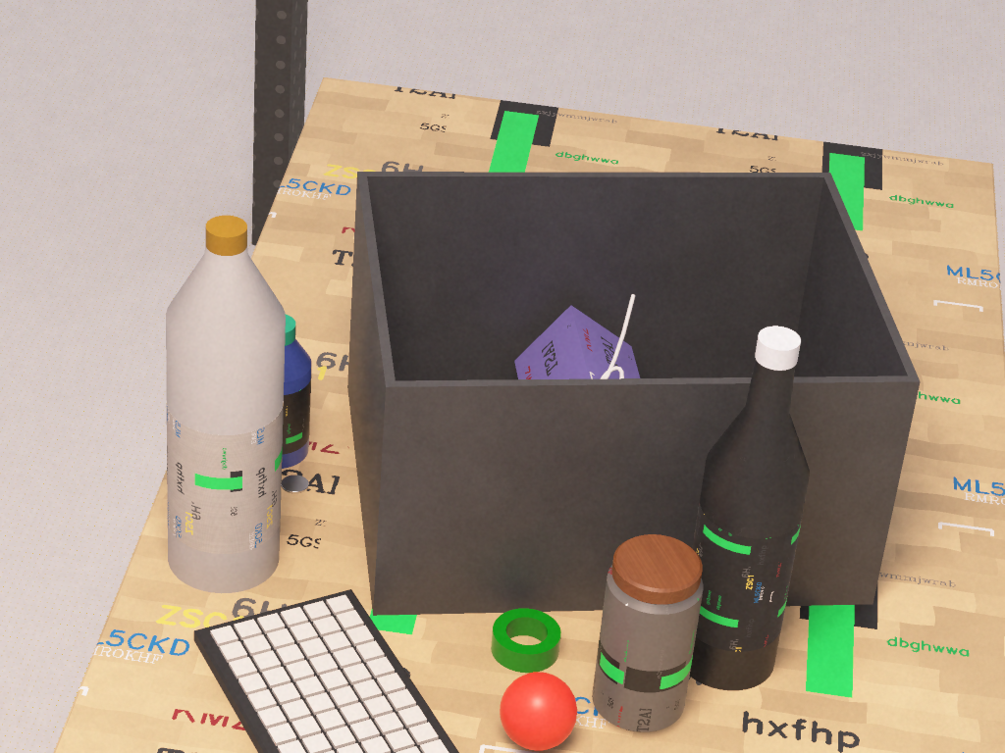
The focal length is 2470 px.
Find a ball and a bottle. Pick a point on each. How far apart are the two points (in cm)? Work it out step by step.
Ball: pixel (538, 711), depth ≈ 177.1 cm
Bottle: pixel (225, 418), depth ≈ 182.2 cm
Offset across the image ≈ 31.2 cm
Depth offset = 182.2 − 177.1 = 5.1 cm
Total distance = √(offset across the image² + depth offset²) = √(31.2² + 5.1²) = 31.6 cm
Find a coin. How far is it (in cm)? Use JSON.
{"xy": [294, 483], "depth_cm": 203.6}
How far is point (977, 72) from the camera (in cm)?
462.9
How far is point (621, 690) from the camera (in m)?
1.804
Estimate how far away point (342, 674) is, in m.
1.833
